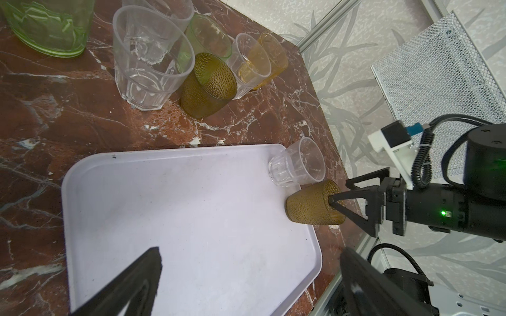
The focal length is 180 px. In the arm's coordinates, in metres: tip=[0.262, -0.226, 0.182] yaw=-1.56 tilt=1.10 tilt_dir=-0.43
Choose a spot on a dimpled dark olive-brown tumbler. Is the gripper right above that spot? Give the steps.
Dimpled dark olive-brown tumbler: at (311, 205)
Spot straight below the gripper: (158, 257)
Error right in the picture ≈ 0.222 m
Error up in the picture ≈ 0.075 m
Picture right, in the arm's axes = (cos(yaw), sin(yaw)) = (cos(-1.56), sin(-1.56)) = (0.011, -1.000)
Picture up, in the arm's axes = (-sin(yaw), cos(yaw)) = (1.000, 0.011)
Move = error right * picture right + error up * picture up = 0.222 * (0.011, -1.000) + 0.075 * (1.000, 0.011) = (0.077, -0.221) m
New position = tip + move = (0.262, -0.226) + (0.077, -0.221) = (0.339, -0.447) m
Distance to move = sqrt(0.077^2 + (-0.221)^2) = 0.234 m
Lined up (within 0.02 m)? 0.234 >= 0.02, so no
